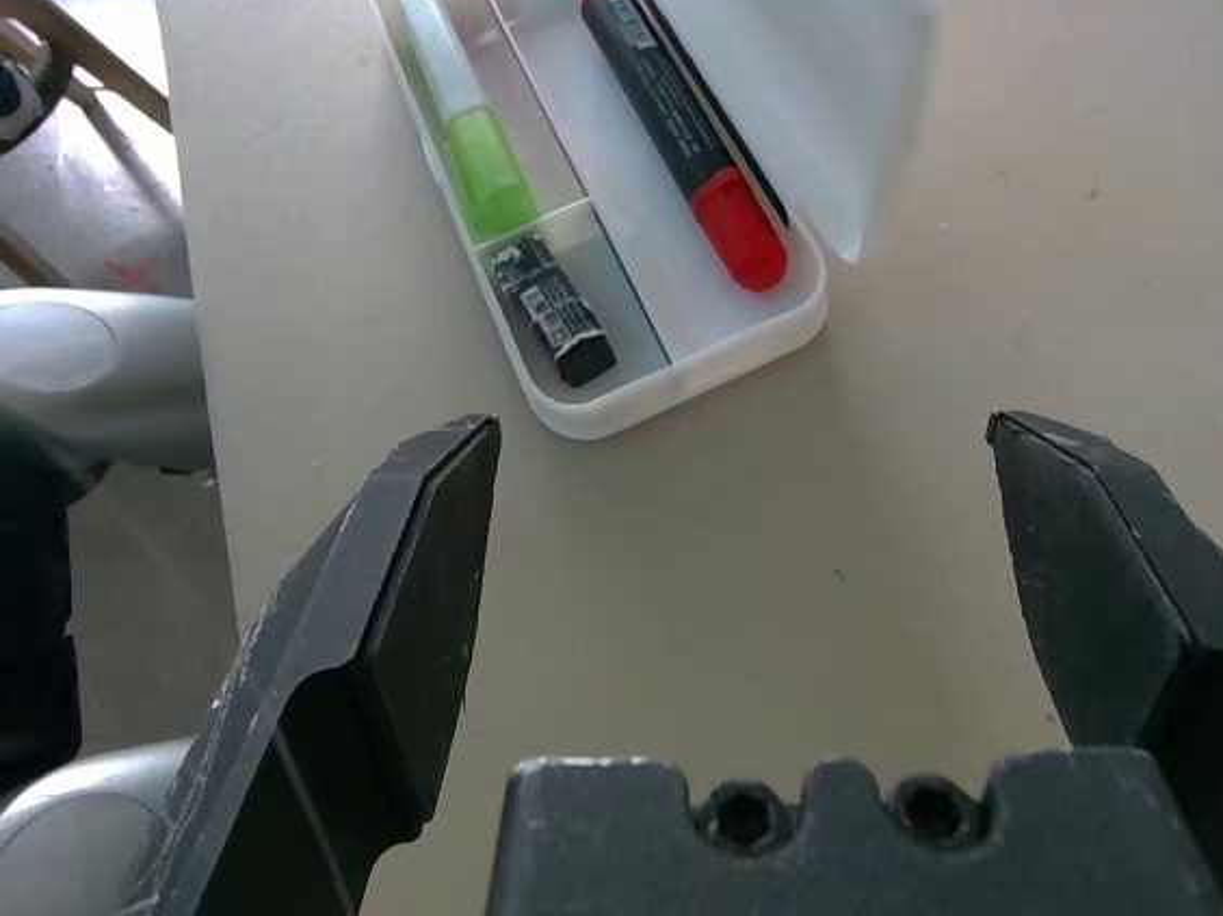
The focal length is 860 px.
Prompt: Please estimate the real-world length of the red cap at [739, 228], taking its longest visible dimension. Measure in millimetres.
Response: Approximately 35 mm.

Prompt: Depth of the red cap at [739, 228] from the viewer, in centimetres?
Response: 23.6 cm or so.

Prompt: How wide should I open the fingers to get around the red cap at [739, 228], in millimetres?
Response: Best guess: 16 mm.

